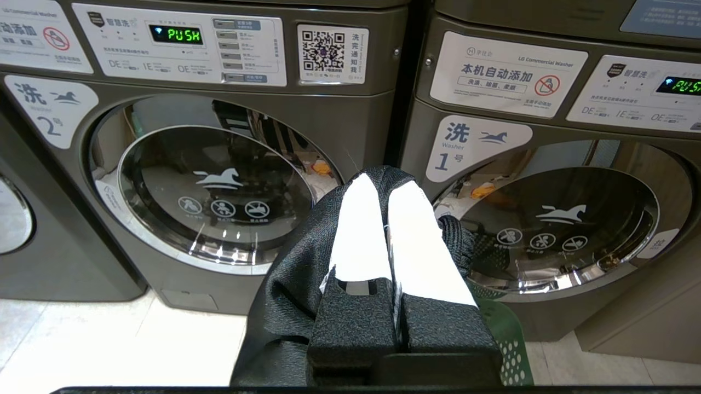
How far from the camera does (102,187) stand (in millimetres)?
744

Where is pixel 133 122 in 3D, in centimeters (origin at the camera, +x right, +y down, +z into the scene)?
(-38.0, -13.0, 61.9)

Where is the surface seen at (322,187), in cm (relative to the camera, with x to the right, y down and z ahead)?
(-6.0, -2.1, 73.9)

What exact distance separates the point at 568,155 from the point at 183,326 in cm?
116.8

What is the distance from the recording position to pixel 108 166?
69.9 cm

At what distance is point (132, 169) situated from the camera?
709 mm

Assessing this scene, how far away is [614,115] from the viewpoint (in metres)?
0.531

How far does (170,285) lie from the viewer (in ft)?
3.435

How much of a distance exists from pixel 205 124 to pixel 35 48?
0.815 ft

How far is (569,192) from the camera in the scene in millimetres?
684

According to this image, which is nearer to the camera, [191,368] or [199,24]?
[199,24]

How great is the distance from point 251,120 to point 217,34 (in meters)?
0.152

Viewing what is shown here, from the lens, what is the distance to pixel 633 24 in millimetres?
438

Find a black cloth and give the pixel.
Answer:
(285,284)

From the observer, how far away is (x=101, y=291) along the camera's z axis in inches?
43.87

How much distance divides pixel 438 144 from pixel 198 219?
562 mm

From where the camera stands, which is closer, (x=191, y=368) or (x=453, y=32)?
(x=453, y=32)
